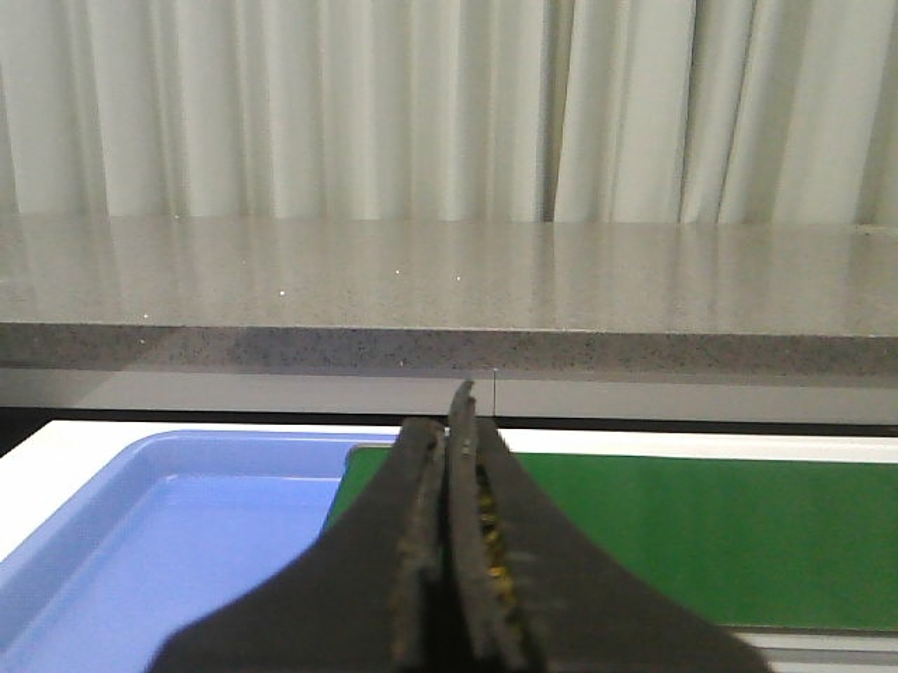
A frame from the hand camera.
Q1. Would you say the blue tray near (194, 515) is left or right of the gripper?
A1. Left.

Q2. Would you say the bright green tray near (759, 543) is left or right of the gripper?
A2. Right.

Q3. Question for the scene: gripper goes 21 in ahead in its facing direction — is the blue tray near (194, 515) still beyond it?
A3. No.

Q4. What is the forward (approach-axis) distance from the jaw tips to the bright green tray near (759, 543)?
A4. 19.4 cm.

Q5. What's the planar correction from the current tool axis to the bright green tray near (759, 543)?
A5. Right 16.2 cm, down 16.7 cm.

